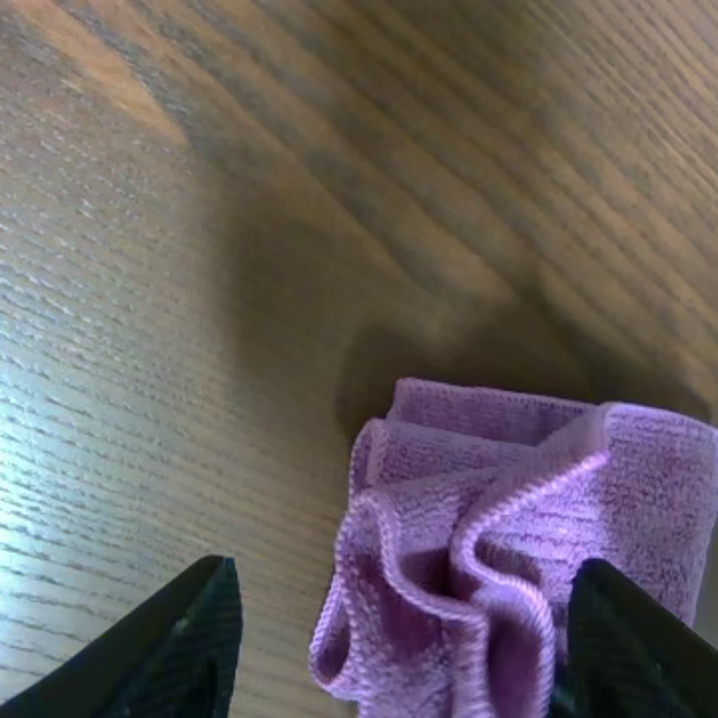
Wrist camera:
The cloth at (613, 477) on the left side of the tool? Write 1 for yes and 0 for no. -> 0
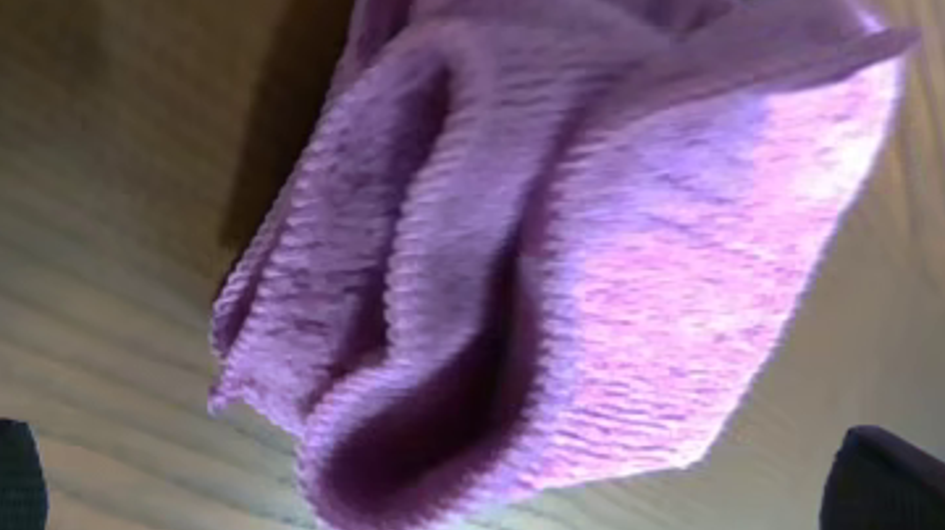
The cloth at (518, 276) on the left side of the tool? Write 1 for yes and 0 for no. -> 0
